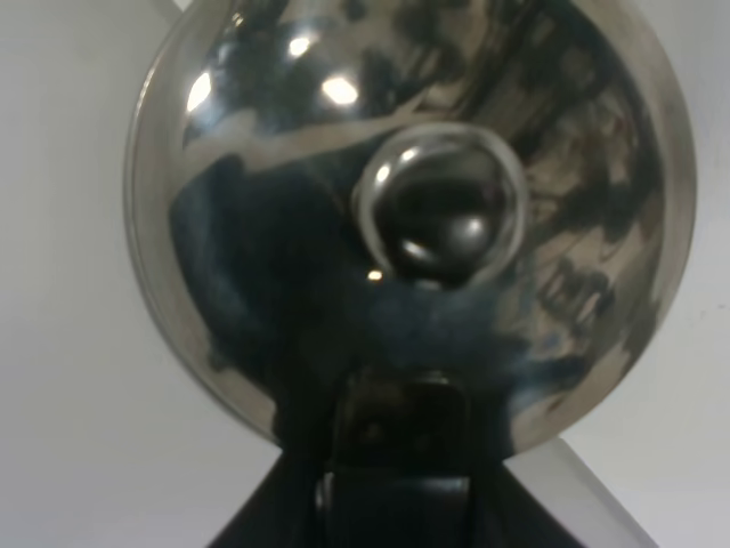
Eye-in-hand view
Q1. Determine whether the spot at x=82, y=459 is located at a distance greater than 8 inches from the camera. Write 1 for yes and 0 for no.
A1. 1

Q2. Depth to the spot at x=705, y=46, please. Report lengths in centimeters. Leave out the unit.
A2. 18.0

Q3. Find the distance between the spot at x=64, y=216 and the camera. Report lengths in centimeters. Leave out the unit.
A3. 32.8

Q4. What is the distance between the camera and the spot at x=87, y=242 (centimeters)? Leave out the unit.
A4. 33.1

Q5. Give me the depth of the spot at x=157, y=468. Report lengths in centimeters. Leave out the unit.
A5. 35.9

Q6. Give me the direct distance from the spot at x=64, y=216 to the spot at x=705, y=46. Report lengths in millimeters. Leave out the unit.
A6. 274

